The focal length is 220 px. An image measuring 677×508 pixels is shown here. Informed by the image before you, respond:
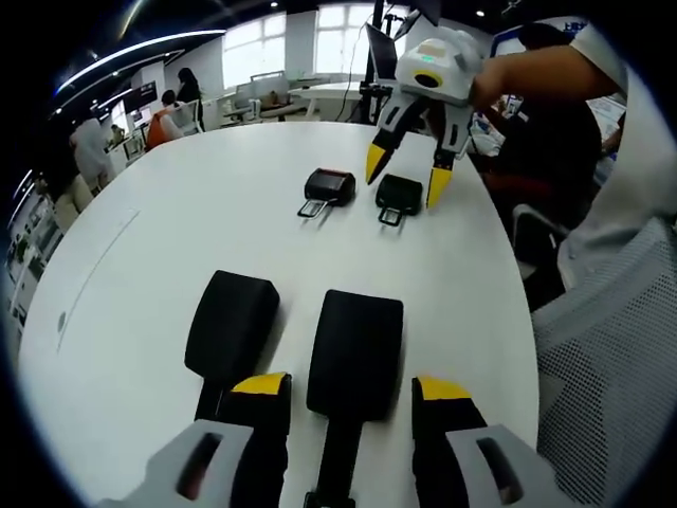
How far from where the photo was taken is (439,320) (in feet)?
0.54

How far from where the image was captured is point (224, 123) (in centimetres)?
297.6

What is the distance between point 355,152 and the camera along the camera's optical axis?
36.2cm

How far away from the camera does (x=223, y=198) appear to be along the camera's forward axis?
0.840 feet

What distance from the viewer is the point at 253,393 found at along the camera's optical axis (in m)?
0.08

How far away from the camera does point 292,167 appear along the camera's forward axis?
314 millimetres

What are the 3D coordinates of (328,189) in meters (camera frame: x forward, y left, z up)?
(0.237, 0.021, 0.088)

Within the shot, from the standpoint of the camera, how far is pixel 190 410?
106 millimetres

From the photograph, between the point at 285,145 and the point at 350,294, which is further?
the point at 285,145

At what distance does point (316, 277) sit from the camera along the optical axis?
0.18 metres

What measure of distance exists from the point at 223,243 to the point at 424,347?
20.6 cm

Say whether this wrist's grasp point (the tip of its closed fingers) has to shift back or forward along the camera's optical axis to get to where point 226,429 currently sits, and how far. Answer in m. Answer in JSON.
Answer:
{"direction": "back", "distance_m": 0.064}

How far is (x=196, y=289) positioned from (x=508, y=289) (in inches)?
11.81

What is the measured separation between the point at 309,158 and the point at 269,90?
130.83 inches

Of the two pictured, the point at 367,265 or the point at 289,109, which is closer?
the point at 367,265

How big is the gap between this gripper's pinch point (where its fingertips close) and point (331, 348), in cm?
1.9

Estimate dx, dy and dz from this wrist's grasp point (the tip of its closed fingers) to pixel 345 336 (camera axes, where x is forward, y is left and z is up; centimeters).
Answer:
(1.2, 0.5, 1.9)

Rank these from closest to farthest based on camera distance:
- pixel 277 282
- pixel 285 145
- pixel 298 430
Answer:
pixel 298 430 < pixel 277 282 < pixel 285 145

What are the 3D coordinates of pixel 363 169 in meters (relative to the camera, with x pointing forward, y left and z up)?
(0.316, -0.024, 0.150)

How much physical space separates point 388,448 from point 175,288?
216mm

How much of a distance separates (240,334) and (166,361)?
0.08 m

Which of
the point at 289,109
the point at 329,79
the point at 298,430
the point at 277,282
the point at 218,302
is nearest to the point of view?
the point at 298,430

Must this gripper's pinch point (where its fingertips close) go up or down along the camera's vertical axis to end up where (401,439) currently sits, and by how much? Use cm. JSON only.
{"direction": "down", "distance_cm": 4.8}

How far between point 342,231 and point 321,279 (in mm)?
63

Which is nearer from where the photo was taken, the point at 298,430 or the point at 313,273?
the point at 298,430

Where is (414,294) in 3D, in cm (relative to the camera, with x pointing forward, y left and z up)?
(17.9, -5.5, -2.1)

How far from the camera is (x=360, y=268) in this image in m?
0.19
